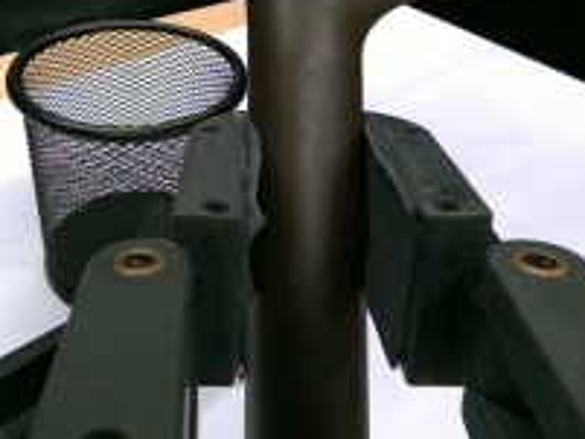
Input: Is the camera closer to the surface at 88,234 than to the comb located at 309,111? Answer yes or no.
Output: No.
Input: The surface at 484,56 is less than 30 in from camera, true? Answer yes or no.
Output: Yes.
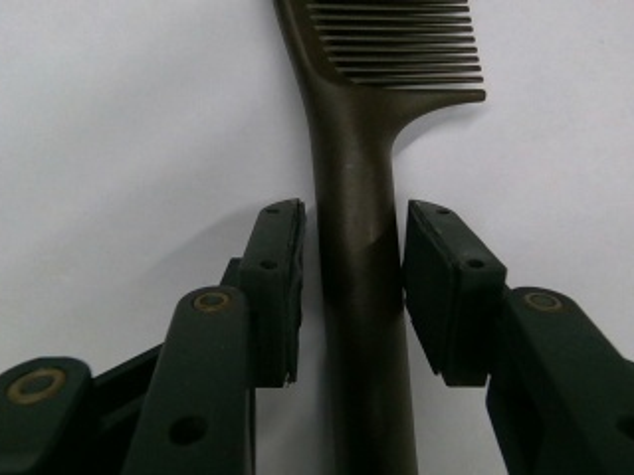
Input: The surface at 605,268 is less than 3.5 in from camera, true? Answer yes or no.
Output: No.
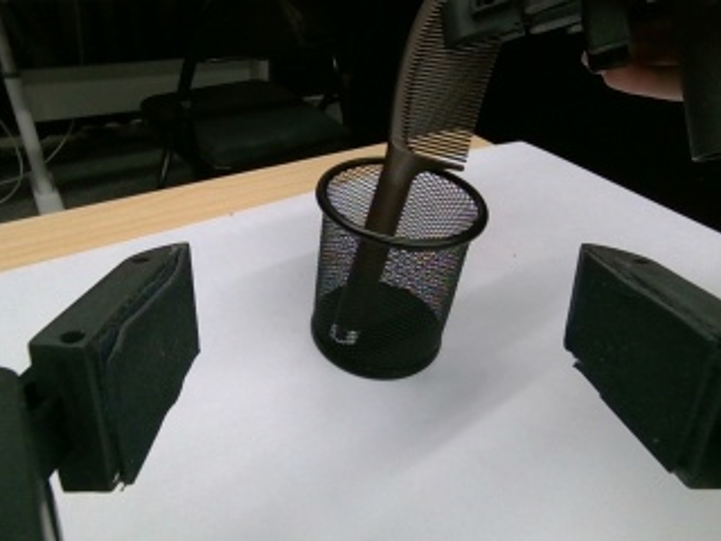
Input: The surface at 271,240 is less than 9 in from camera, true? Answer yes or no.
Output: No.
